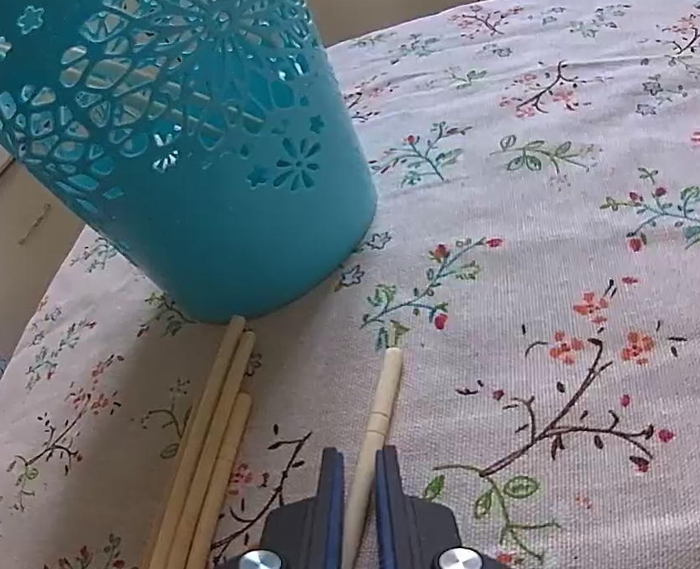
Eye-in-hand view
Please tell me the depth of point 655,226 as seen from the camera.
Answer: 140 mm.
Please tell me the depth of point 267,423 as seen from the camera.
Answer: 153 mm.
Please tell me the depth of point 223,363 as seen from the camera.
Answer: 169 mm.
